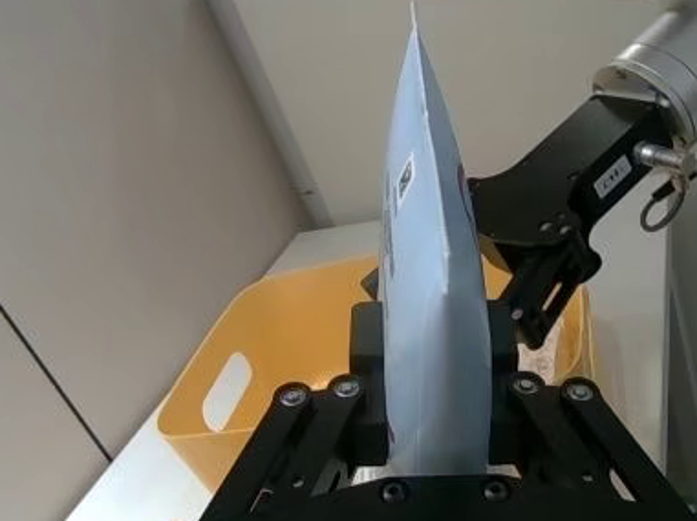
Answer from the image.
Q1. how far is it the surface at (560, 265) to the surface at (688, 37)
A1. Around 5 inches

Q2. Tell me which of the surface at (688, 37) and the surface at (553, 406) sits nearer to the lens.
A2. The surface at (553, 406)

Q3. What depth would a depth sensor at the camera report for the surface at (236, 97)?
A3. Around 35 inches

